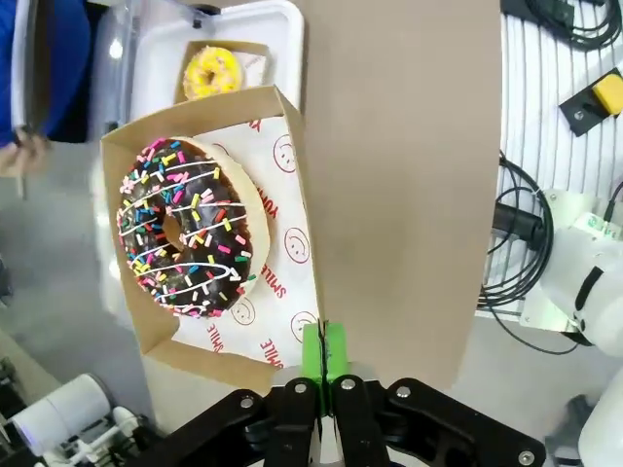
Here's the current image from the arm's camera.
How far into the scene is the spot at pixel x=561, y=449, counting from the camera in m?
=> Around 1.106 meters
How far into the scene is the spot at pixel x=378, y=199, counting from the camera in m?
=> Around 0.439 meters
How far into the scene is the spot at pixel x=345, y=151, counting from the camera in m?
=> Around 0.439 meters
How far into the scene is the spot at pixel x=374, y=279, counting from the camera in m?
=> Around 0.464 meters
